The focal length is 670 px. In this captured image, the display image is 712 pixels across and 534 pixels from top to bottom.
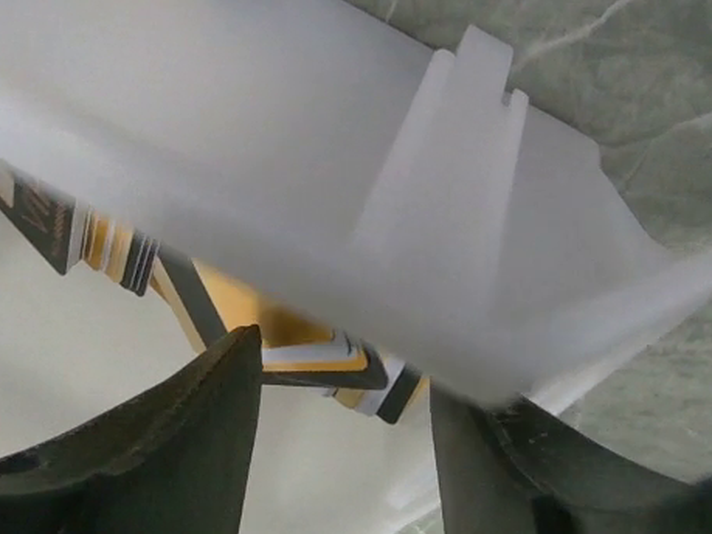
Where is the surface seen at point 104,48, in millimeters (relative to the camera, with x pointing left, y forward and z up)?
(36, 96, 31)

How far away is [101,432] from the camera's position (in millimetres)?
89

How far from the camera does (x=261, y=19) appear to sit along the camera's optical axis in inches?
4.78

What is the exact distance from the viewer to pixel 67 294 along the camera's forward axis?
0.19m

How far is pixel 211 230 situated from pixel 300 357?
81mm

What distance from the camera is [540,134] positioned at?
13.5 cm

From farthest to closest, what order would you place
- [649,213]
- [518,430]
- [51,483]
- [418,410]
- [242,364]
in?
1. [418,410]
2. [649,213]
3. [242,364]
4. [518,430]
5. [51,483]

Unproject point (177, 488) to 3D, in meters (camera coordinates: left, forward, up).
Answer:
(0.023, 0.087, -0.029)

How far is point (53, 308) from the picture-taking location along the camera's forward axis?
0.19 metres

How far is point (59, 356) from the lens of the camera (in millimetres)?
180

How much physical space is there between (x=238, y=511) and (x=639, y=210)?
0.347ft

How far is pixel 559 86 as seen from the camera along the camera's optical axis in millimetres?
136

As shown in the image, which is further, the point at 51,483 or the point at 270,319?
the point at 270,319

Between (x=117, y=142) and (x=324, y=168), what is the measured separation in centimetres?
3.0

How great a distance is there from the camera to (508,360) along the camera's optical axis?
89mm

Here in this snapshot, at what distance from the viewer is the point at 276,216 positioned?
8.3 centimetres

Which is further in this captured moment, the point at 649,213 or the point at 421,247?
the point at 649,213

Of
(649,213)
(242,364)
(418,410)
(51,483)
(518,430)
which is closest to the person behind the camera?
(51,483)

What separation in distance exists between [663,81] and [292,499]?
0.13 m

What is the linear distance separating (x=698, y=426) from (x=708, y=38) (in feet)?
0.38

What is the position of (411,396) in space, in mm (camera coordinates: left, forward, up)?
(-15, 179, -34)
